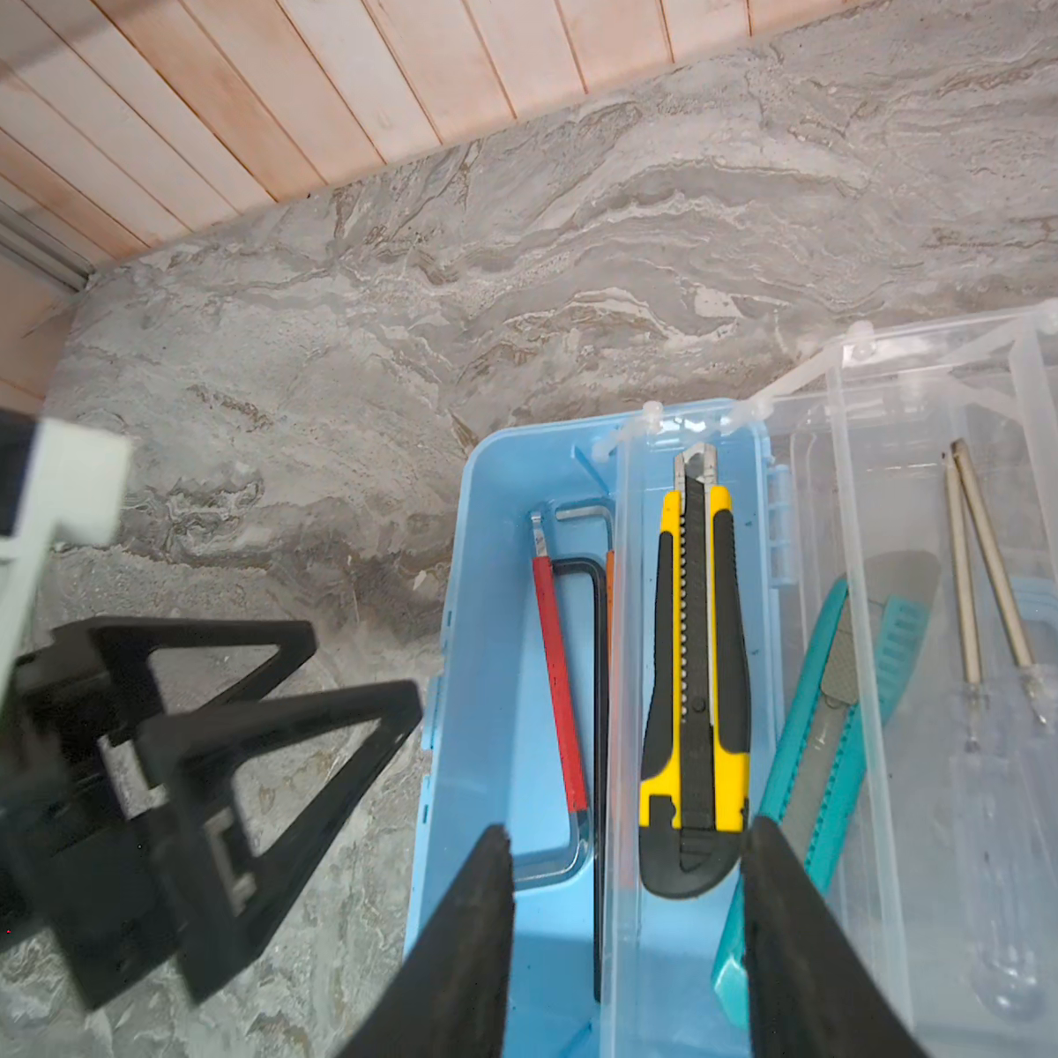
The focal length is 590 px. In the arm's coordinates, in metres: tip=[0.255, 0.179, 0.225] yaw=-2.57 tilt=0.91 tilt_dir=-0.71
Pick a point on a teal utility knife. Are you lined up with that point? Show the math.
Teal utility knife: pixel (817, 773)
Where the gripper would land if lowered straight down: (764, 804)
Gap right in the picture: about 0.029 m
Gap up in the picture: about 0.011 m
Picture right, in the arm's axes = (cos(yaw), sin(yaw)) = (cos(-2.57), sin(-2.57)) = (-0.841, -0.541)
Picture up, in the arm's axes = (-sin(yaw), cos(yaw)) = (0.541, -0.841)
Move = gap right * picture right + gap up * picture up = 0.029 * (-0.841, -0.541) + 0.011 * (0.541, -0.841) = (-0.018, -0.025) m
New position = tip + move = (0.255, 0.179) + (-0.018, -0.025) = (0.237, 0.154) m
Length of the move = sqrt((-0.018)^2 + (-0.025)^2) = 0.031 m
Lined up (within 0.02 m)? 0.031 >= 0.02, so no
